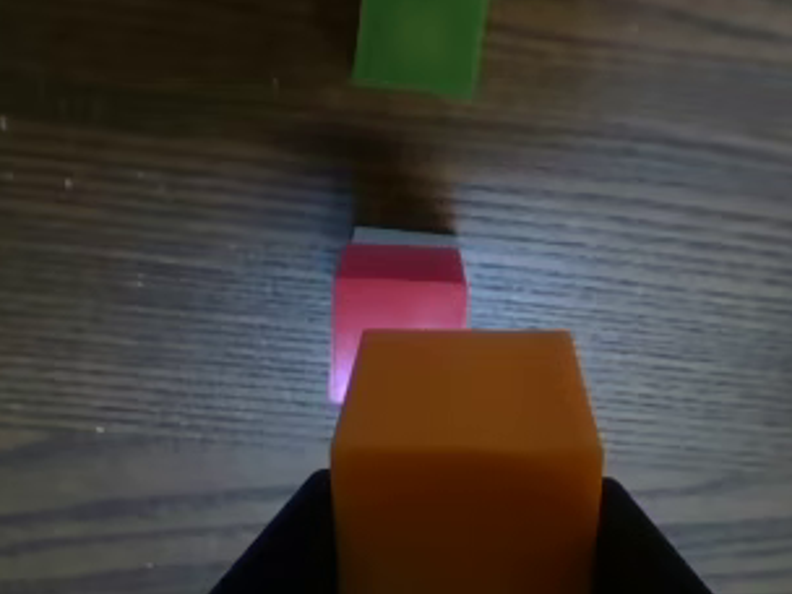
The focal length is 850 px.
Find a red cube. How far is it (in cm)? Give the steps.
Location: (397, 295)
Edges: (331, 314), (464, 318)
Size in the image = sqrt((464 - 331)^2 + (318 - 314)^2) = 133 px
Real size: about 2.5 cm
Depth = focal length * real size / size in the image = 850 * 2.5 / 133 = 16.0 cm
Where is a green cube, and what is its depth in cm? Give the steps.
Location: (418, 22)
Edges: (359, 20), (483, 37)
Size in the image = sqrt((483 - 359)^2 + (37 - 20)^2) = 125 px
Real size: about 2.6 cm
Depth = focal length * real size / size in the image = 850 * 2.6 / 125 = 17.7 cm
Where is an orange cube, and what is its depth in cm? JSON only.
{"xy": [465, 483], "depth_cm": 8.1}
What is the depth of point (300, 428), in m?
0.22
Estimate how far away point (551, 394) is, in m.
0.09
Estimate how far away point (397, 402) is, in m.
0.09
